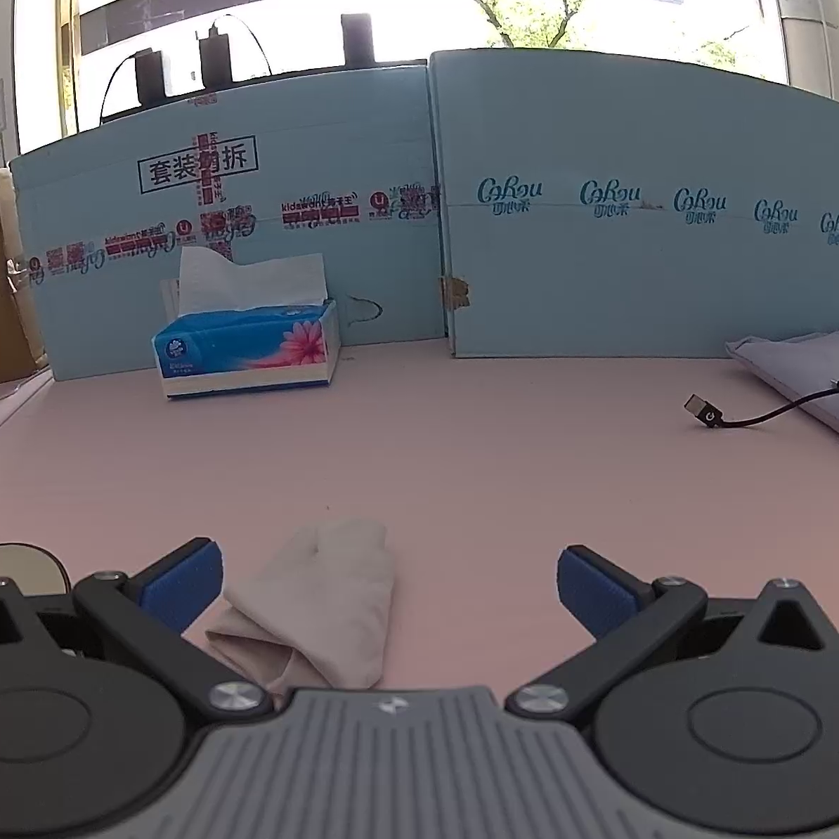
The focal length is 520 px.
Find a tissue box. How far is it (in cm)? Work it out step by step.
Pixel: (291, 344)
Endpoints: (243, 311), (251, 388)
Span in the image = sqrt((251 - 243)^2 + (388 - 311)^2) = 77 px
Actual span: about 6.7 cm
Distance = focal length * actual span / span in the image = 520 * 6.7 / 77 = 45.2 cm
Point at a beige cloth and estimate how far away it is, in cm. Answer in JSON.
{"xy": [307, 623], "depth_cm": 18.7}
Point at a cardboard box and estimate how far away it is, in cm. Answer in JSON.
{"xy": [627, 204], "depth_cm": 38.2}
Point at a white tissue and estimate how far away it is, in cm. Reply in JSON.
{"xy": [213, 284], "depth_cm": 45.5}
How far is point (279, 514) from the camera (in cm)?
28.6
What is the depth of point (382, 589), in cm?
21.2
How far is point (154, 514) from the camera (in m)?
0.291
